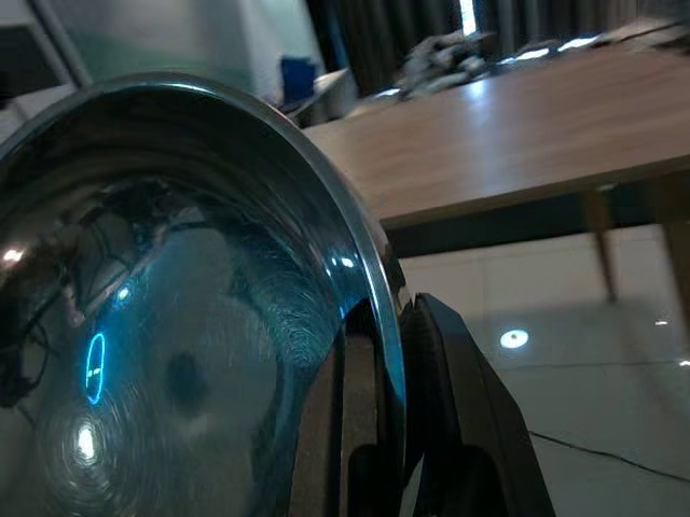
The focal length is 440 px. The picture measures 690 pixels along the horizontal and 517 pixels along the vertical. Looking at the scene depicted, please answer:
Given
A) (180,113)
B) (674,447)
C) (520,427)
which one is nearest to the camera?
(520,427)

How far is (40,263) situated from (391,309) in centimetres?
13.3

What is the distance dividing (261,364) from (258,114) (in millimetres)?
69

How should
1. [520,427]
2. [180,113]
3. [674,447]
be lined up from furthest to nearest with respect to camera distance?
[674,447] > [180,113] > [520,427]

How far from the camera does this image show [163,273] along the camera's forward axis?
143mm

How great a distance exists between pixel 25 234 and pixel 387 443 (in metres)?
0.142

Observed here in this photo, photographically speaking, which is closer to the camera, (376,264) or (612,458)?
(376,264)

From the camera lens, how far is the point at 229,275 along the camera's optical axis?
0.438 ft

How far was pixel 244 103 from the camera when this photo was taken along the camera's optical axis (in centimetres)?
9.5

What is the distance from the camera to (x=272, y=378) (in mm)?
122

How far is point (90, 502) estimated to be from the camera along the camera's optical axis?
0.440ft

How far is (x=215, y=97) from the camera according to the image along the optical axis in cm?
9.8

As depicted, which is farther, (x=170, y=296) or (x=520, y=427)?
(x=170, y=296)

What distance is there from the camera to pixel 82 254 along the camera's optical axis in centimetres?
15.0

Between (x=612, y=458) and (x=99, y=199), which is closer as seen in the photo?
(x=99, y=199)

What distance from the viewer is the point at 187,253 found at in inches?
5.55

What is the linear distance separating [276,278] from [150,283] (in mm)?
50

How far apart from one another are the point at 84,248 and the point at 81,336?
0.100ft

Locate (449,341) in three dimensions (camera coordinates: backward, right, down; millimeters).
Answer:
(-77, 19, 16)

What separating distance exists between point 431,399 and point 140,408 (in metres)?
0.105

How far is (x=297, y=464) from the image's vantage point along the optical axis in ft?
0.211

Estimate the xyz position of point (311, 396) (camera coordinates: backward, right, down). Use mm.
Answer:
(-71, -5, 24)

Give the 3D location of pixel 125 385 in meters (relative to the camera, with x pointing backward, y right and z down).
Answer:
(-0.141, -0.070, 0.043)
